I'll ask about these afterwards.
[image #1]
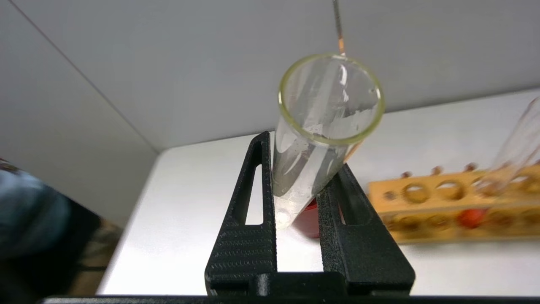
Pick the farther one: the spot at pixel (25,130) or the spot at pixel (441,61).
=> spot at pixel (25,130)
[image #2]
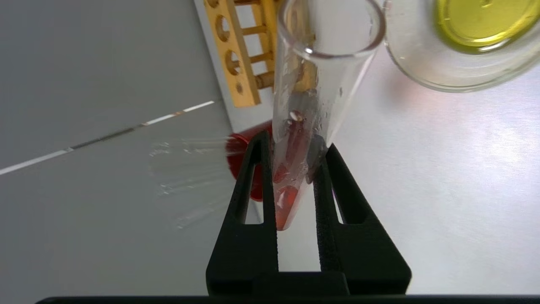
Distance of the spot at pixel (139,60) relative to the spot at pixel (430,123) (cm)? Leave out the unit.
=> 37.3
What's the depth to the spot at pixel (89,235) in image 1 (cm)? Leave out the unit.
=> 91.8
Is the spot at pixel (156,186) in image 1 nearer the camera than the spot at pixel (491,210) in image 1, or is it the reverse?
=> spot at pixel (491,210) in image 1
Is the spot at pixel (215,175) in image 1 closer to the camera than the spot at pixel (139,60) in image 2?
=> Nope
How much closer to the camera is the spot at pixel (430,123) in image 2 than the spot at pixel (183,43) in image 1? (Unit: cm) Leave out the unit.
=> 17.7
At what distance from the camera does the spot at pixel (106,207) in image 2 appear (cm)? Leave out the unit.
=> 38.8
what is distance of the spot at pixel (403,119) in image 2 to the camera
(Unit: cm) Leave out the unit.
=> 23.5
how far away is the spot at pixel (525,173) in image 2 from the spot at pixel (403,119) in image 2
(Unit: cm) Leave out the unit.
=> 8.8
